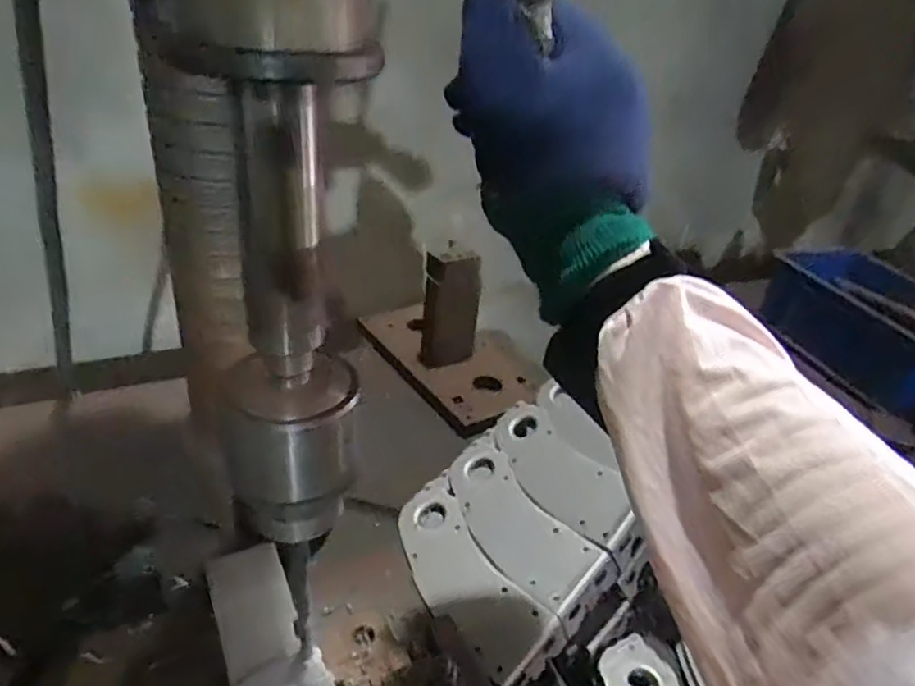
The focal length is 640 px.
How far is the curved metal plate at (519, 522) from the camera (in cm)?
53.3
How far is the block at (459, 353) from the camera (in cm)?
85.7
